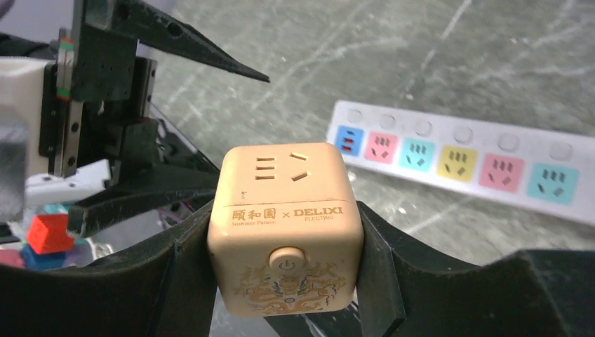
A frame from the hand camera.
<question>If this photo were rotated 90 degrees clockwise, would the power strip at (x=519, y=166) end up above or below the tan cube plug?</question>
<answer>below</answer>
<question>After rotating the image a quarter turn to the left, would the power strip sit below or above the tan cube plug?</question>
<answer>above</answer>
<question>If objects were handed over in order from the top of the image to the bottom, which of the power strip or the tan cube plug would be handed over last?</question>
<answer>the tan cube plug</answer>
<question>If the picture loses rows of pixels from its bottom, does the tan cube plug outlast the power strip?</question>
<answer>no</answer>
